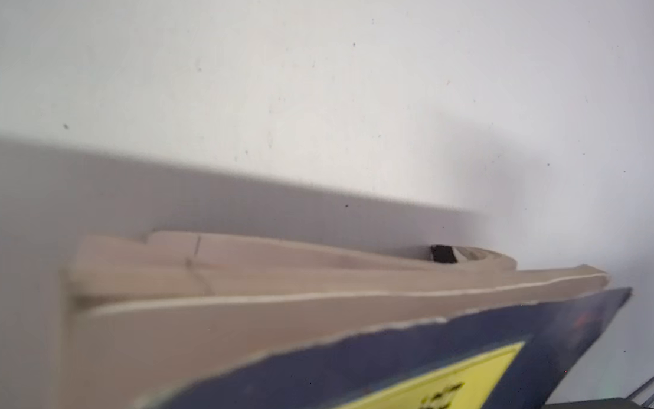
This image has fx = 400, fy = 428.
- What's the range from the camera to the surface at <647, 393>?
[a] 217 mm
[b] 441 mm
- b
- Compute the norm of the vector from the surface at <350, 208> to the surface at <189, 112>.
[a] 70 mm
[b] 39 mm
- a
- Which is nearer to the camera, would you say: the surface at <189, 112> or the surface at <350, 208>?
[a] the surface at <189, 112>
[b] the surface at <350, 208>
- a
